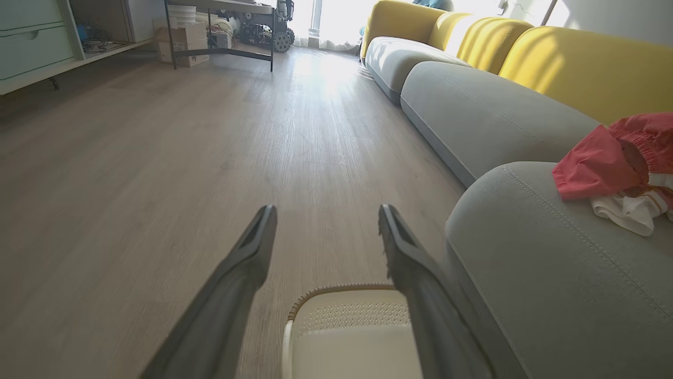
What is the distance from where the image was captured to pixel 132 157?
0.930 m

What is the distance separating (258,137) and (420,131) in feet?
2.845

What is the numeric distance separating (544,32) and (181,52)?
2.336 meters

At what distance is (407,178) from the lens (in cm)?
108.8

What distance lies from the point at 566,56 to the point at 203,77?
2.153m

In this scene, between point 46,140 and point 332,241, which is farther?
point 46,140

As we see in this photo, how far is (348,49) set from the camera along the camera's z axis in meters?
3.665

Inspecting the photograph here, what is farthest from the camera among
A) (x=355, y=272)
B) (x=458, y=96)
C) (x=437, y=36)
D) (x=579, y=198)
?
(x=437, y=36)

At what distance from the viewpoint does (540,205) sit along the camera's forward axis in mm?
452

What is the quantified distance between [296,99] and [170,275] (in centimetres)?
135.2

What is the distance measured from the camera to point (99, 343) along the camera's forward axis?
452mm

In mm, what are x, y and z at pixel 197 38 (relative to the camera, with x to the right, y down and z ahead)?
(-1033, -1088, 1907)

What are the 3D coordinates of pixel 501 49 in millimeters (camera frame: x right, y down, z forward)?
(1111, -882, 1662)

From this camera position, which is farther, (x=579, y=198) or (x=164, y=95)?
(x=164, y=95)

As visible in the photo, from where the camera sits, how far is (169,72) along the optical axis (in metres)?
1.768

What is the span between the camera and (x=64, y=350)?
0.433 metres

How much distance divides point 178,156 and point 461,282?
1.030 meters

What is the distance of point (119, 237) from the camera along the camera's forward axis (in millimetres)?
647

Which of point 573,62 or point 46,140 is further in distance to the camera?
point 573,62

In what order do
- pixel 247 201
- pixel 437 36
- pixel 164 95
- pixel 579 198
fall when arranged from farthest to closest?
pixel 437 36 → pixel 164 95 → pixel 247 201 → pixel 579 198

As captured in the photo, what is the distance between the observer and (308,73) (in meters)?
2.321

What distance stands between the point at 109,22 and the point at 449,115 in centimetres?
203.2

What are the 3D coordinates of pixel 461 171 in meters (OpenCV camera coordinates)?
(0.531, -0.044, 1.066)
